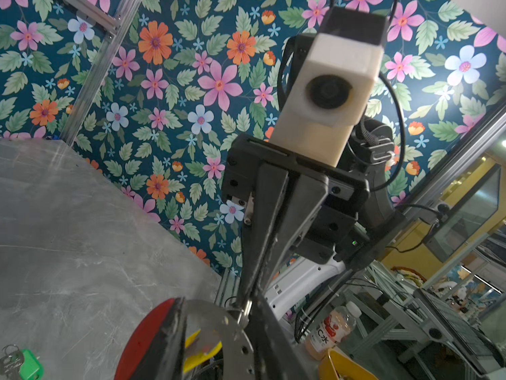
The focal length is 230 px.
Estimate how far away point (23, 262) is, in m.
0.405
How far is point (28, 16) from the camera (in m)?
0.522
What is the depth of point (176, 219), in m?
0.813
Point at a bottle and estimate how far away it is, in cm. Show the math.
Location: (336, 327)
Endpoints: (309, 352), (357, 306)
Span in the image = √((357 - 309)² + (352 - 306)²) = 66 px
True span ≈ 19.7 cm
Distance from the camera = focal length × true span / span in the image = 230 × 19.7 / 66 = 68.7 cm
